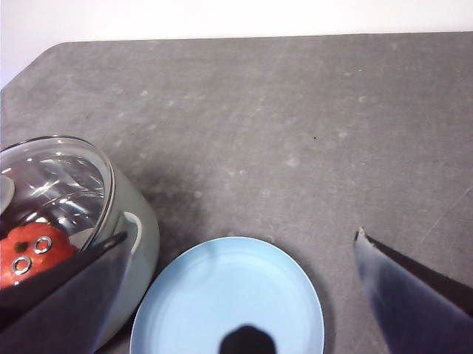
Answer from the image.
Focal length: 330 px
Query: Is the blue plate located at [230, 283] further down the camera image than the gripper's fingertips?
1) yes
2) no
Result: 1) yes
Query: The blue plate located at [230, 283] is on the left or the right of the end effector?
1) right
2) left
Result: 2) left
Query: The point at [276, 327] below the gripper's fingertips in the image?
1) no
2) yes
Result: 2) yes
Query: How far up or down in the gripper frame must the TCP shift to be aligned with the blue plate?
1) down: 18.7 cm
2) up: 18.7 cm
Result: 1) down: 18.7 cm
